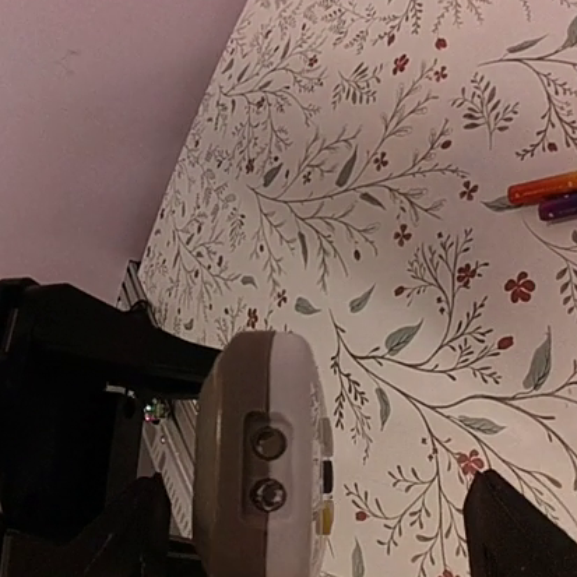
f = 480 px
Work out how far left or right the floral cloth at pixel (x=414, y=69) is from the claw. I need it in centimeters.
Right: 7.6 centimeters.
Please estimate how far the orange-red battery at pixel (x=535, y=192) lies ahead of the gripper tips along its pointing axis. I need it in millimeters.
153 millimeters.
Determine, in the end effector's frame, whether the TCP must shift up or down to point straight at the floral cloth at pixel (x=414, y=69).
Up.
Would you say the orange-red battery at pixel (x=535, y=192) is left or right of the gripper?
Right.
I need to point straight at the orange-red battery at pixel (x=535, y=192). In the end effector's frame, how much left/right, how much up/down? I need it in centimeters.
Right: 11.4 centimeters, then up: 2.4 centimeters.
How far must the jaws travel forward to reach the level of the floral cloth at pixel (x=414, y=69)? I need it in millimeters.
288 millimeters.
